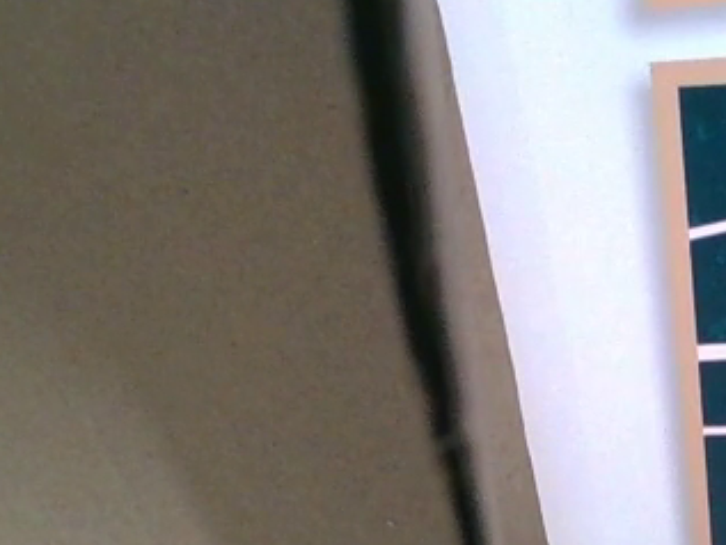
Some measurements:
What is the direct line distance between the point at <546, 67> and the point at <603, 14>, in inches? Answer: 1.4
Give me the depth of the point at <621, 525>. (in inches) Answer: 21.3
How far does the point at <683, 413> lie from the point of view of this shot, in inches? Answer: 18.5
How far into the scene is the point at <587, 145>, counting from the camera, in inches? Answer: 15.9
